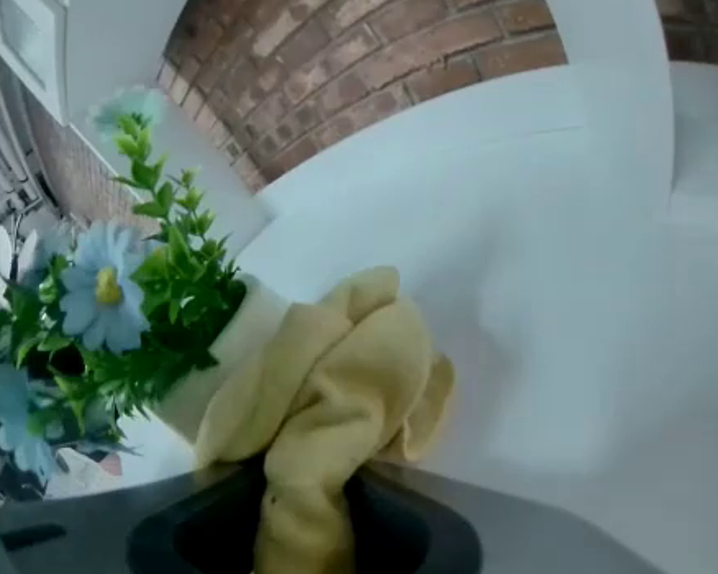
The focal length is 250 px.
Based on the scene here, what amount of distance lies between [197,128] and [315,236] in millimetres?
495

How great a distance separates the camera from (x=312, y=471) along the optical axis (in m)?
0.08

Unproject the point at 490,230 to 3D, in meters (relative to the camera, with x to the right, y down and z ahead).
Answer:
(0.105, -0.046, 0.196)

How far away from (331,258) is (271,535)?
0.885 ft

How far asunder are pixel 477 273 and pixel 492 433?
106 millimetres

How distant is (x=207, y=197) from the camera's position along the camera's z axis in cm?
53.6

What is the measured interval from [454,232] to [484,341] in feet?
0.38

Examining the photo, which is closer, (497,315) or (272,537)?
(272,537)

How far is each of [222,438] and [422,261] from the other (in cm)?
18.7

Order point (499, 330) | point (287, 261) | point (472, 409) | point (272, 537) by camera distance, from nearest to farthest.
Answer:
point (272, 537), point (472, 409), point (499, 330), point (287, 261)

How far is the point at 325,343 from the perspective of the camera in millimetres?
104

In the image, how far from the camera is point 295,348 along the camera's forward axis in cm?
10.0

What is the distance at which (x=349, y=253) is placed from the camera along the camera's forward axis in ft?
0.93

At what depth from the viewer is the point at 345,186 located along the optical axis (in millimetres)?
512

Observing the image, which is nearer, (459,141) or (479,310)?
(479,310)

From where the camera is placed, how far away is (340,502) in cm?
7.7

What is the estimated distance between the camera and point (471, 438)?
96mm

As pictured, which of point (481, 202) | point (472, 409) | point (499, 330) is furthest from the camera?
point (481, 202)

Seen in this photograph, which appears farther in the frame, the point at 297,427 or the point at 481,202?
the point at 481,202

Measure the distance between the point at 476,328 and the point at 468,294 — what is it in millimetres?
29

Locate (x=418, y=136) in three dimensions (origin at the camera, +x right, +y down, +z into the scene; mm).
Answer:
(103, -243, 393)

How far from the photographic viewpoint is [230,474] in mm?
66

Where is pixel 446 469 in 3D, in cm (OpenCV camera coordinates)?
(4.2, 7.5, 8.9)
